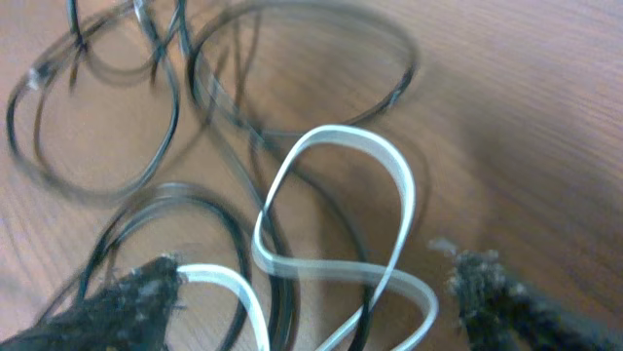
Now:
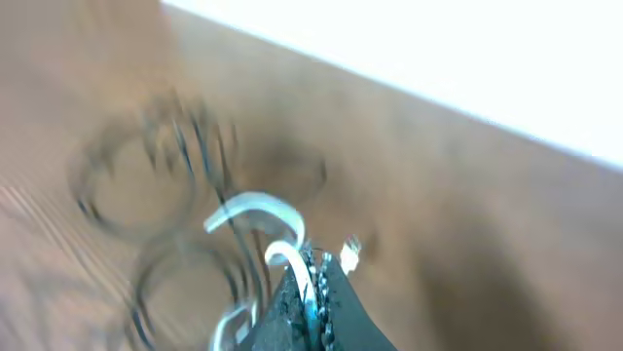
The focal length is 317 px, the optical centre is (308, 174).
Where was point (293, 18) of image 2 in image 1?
out of view
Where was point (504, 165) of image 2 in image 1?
out of view
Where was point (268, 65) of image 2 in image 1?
out of view
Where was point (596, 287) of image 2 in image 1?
out of view
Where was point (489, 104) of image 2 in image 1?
out of view
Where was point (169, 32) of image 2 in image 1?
out of view
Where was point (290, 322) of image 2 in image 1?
on the gripper
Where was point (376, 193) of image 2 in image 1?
[544, 127]
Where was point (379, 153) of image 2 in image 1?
[541, 47]
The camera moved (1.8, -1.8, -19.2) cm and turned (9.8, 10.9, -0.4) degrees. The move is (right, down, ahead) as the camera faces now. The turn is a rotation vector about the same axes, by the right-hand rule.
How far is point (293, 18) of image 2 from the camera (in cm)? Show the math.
Match in image 1: out of view, so can't triangulate
Depth by eye ≈ 61.8 cm
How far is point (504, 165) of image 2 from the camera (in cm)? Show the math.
Match in image 1: out of view, so can't triangulate
Depth by eye ≈ 44.0 cm
